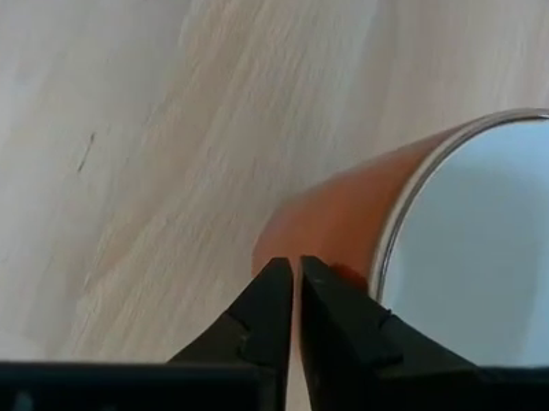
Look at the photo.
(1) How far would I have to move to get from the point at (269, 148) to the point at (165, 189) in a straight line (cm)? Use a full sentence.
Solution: The actual distance between the point at (269, 148) and the point at (165, 189) is close to 5.2 centimeters.
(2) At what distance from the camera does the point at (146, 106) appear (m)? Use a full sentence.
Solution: The point at (146, 106) has a depth from the camera of 0.235 meters.
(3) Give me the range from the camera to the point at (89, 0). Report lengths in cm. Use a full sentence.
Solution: The point at (89, 0) sits 22.6 centimeters from the camera.
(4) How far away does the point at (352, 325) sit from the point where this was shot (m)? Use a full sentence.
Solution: The point at (352, 325) sits 0.070 meters from the camera.
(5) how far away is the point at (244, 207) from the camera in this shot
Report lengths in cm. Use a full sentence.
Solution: The distance between the lens and the point at (244, 207) is 20.7 centimeters.
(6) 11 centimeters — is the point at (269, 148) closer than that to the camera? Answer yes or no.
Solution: no
